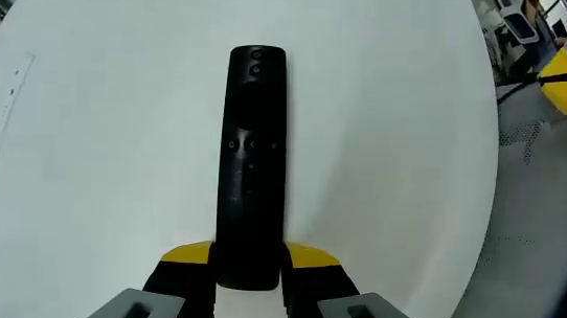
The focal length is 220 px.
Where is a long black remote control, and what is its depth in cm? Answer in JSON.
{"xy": [247, 251], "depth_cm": 10.3}
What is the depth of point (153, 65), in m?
0.158
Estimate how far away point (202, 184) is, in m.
0.136
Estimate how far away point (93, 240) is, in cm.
12.7
